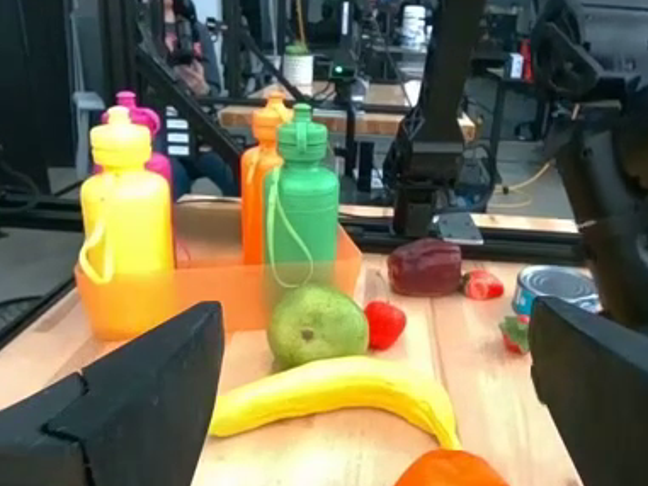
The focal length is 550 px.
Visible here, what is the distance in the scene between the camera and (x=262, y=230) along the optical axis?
557 millimetres

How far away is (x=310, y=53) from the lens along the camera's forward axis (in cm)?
233.7

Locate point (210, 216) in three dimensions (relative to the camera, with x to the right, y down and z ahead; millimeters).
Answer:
(-143, -34, 702)

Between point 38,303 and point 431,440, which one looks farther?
point 38,303

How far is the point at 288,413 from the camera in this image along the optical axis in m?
0.393

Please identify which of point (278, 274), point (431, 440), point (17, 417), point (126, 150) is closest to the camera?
point (17, 417)

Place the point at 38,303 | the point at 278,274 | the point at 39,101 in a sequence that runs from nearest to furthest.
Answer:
the point at 278,274 < the point at 38,303 < the point at 39,101

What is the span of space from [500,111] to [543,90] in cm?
399.4

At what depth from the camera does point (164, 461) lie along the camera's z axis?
0.265 feet

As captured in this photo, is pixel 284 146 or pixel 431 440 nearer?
pixel 431 440

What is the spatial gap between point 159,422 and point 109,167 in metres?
0.412

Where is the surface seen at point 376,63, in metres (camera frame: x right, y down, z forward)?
(0.224, -0.759, 2.326)

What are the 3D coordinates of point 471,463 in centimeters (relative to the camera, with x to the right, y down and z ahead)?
(7.6, 11.2, 28.2)

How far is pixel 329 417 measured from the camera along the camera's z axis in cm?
40.5

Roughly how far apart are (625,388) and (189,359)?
0.212 feet

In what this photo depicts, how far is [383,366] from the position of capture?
15.94 inches

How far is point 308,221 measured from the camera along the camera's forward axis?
51.2 cm

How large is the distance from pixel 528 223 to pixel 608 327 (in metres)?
0.728

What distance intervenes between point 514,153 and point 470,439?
14.277ft

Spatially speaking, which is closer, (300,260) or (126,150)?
(126,150)

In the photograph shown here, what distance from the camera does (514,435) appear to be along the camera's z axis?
0.393 meters

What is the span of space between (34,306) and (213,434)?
0.890 ft

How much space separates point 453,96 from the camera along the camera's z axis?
595 millimetres
